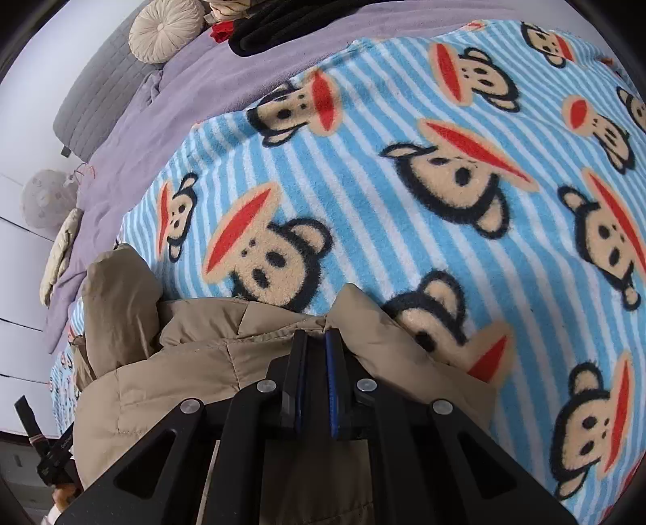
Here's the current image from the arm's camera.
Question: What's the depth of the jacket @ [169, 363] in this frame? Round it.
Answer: 11 cm, roughly.

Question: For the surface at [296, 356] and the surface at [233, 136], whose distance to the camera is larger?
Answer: The surface at [233, 136] lies farther out.

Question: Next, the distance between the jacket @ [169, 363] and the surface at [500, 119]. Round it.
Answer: About 25 cm, straight-line.

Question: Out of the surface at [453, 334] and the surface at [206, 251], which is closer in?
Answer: The surface at [453, 334], I think.

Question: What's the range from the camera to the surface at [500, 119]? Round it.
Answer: Somewhere near 10 cm.

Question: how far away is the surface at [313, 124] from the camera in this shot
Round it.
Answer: The surface at [313, 124] sits about 15 cm away.

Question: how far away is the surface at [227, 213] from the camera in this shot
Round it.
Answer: 15 cm, roughly.

